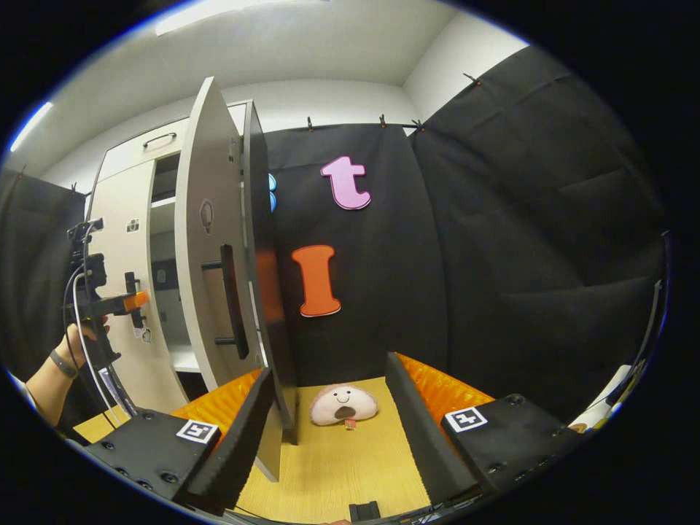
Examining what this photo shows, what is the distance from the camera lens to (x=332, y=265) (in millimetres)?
926

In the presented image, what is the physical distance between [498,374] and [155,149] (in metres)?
1.381

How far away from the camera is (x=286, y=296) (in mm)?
901

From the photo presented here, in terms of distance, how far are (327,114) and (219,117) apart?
4.048 ft

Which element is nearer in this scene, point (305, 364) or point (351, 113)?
point (305, 364)

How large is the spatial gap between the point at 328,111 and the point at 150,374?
1.726 metres

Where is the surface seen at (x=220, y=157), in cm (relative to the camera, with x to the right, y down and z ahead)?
(-20.6, -19.9, 30.4)

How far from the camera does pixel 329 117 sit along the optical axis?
1206 millimetres

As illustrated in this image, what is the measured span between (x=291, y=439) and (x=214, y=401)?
0.636 meters

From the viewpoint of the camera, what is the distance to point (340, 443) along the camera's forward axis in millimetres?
482

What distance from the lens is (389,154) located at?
0.952 meters

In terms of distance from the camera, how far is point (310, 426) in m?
0.569

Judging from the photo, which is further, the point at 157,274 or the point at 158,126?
the point at 157,274

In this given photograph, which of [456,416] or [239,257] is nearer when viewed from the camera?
[456,416]

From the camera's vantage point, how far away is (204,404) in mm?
77

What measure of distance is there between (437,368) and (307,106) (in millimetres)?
1838

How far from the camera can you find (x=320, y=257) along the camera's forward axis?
92.0cm

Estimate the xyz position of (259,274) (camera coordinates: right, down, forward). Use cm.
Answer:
(-18.7, 2.8, 46.0)

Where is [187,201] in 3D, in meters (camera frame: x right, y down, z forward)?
(-0.167, -0.075, 0.194)

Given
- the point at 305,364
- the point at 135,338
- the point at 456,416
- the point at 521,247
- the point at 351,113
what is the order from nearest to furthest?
the point at 456,416 → the point at 135,338 → the point at 521,247 → the point at 305,364 → the point at 351,113

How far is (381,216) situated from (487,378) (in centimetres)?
86.3

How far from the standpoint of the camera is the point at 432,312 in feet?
2.956

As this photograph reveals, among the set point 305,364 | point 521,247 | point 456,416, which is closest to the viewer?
point 456,416
